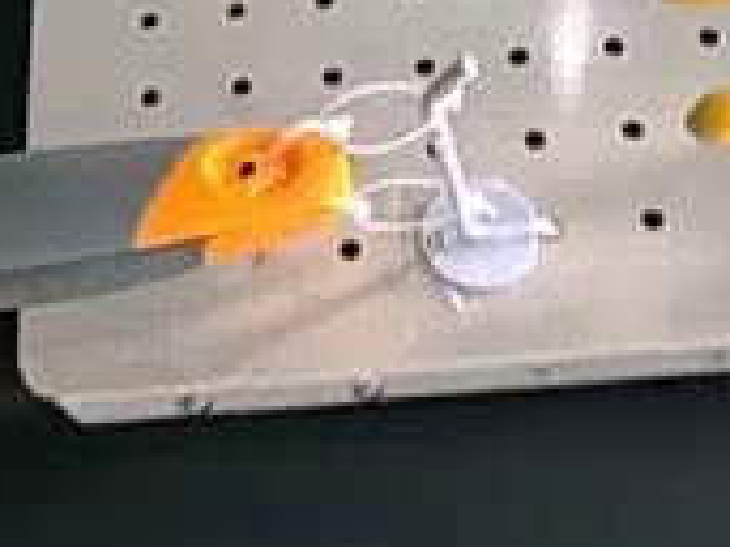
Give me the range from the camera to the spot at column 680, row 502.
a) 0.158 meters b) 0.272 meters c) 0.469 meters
b) 0.272 meters
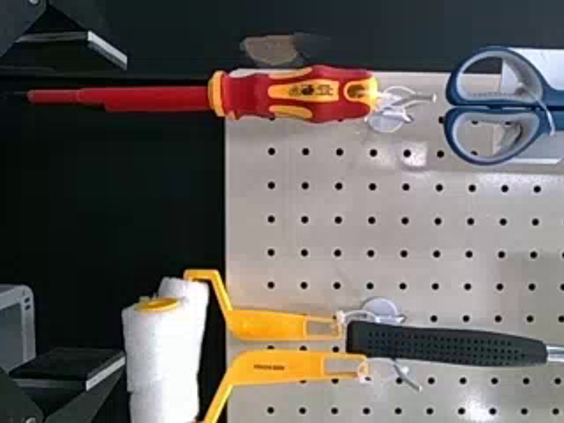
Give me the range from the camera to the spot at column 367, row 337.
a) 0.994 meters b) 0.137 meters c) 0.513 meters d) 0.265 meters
d) 0.265 meters
